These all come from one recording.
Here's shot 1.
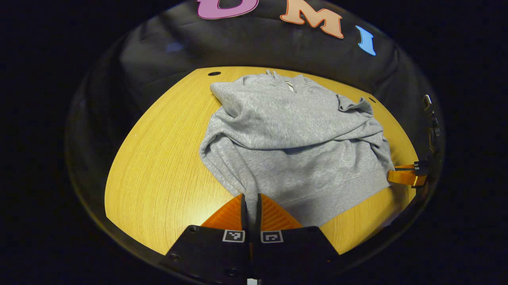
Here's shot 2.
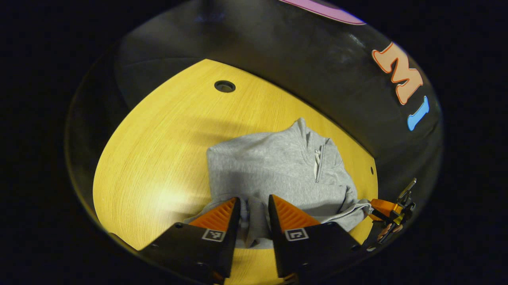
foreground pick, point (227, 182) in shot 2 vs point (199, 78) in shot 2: point (227, 182) in shot 2
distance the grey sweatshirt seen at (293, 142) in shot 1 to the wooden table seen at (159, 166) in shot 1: 21.3 cm
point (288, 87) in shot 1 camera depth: 31.8 cm
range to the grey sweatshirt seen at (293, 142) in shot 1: 17.0 cm
